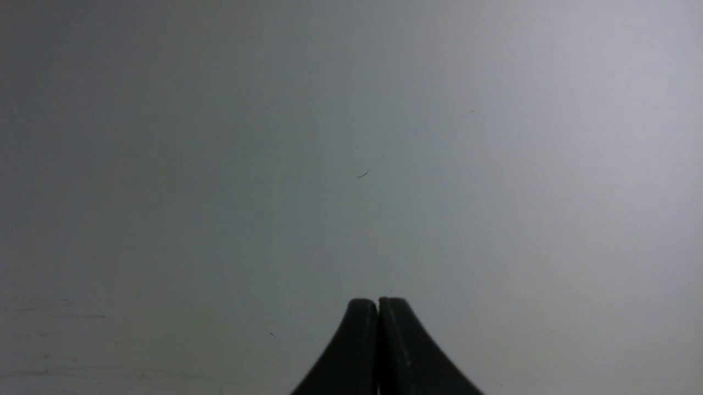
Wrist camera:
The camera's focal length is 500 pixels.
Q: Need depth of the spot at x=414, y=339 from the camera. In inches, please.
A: 3.6 inches.
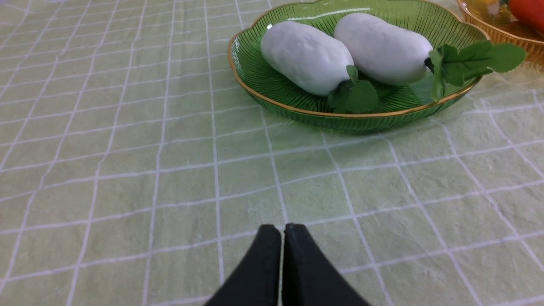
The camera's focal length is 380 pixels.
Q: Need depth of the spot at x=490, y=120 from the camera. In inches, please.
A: 12.9 inches.
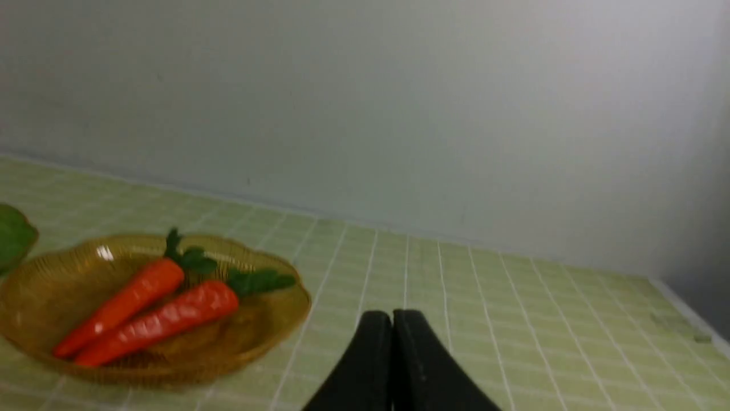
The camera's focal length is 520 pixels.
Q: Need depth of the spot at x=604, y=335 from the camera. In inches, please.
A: 24.0 inches.
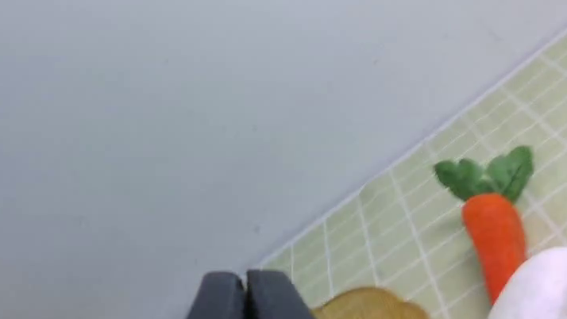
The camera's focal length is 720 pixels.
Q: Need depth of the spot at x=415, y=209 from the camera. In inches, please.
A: 27.2 inches.
